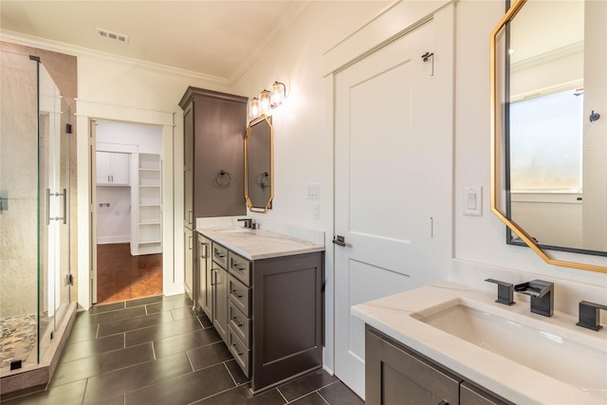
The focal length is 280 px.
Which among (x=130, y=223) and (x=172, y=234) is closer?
(x=172, y=234)

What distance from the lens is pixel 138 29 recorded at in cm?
265

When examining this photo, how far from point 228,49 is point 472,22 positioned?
8.38ft

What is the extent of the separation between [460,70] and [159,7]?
2436 millimetres

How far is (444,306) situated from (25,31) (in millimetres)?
4207

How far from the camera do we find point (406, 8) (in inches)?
54.4

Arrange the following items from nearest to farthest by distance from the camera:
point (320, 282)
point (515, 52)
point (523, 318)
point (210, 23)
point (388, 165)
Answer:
point (523, 318), point (515, 52), point (388, 165), point (320, 282), point (210, 23)

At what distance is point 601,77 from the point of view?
826mm

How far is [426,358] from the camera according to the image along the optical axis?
0.73 metres

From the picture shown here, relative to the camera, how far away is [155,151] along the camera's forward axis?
6.13 meters

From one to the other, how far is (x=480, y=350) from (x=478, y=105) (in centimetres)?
93

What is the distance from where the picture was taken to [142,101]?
11.0 feet

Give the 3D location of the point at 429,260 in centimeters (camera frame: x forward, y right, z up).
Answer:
(133, 61, -28)

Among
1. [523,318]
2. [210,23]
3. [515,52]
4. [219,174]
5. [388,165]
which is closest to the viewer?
[523,318]

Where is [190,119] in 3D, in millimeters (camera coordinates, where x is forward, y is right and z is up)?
(3166, -1304, 950)

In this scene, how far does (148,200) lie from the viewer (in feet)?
20.1

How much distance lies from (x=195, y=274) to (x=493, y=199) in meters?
2.87

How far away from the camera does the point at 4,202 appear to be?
2266mm

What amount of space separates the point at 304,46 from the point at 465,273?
6.59ft

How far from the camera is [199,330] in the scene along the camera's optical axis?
2.61 meters

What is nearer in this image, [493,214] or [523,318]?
[523,318]

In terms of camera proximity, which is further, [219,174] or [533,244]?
[219,174]

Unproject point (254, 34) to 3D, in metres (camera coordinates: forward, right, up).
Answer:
(2.69, -0.48, 1.64)
